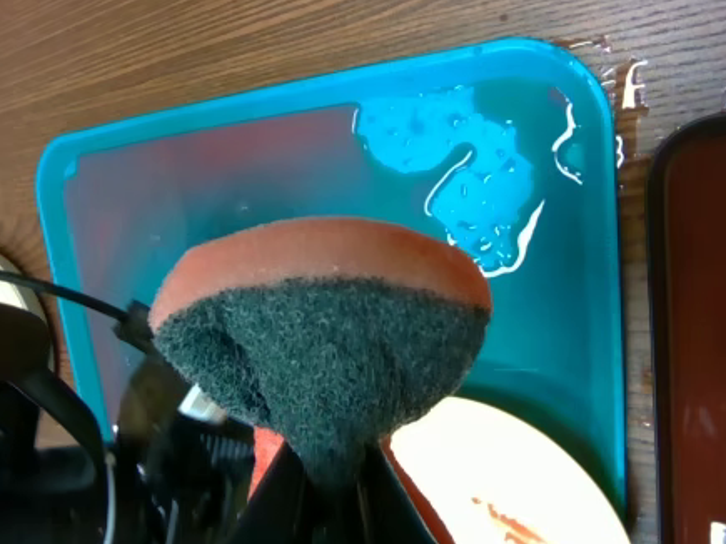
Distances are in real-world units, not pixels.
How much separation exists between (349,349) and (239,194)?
0.29 metres

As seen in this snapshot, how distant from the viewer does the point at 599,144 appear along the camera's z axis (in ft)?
0.84

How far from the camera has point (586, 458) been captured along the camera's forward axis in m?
0.29

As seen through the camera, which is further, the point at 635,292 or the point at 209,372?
the point at 635,292

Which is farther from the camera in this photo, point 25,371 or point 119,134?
point 119,134

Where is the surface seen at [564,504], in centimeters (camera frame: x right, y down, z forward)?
(10.5, 12.2, 29.0)

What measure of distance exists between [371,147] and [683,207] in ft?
0.51

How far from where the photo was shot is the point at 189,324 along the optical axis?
0.08 m

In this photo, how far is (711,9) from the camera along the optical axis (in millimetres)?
234

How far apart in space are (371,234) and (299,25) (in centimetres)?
27.3

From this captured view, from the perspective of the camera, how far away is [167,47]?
1.166ft

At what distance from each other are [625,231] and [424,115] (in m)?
0.12

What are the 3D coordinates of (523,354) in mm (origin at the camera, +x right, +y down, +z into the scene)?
(85, 44, 297)

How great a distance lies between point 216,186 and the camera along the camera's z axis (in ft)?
1.18

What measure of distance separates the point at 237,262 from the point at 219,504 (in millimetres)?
211

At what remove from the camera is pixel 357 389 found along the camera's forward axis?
8.0 centimetres

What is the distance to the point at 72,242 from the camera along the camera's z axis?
43.2 cm

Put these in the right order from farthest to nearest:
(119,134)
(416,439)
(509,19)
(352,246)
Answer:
1. (119,134)
2. (416,439)
3. (509,19)
4. (352,246)

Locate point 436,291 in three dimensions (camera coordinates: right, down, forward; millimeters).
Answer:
(10, 3, 79)

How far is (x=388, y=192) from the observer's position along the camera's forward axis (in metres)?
0.31

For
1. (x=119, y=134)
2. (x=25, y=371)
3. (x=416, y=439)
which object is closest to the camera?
(x=25, y=371)

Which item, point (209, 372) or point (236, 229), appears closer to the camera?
point (209, 372)
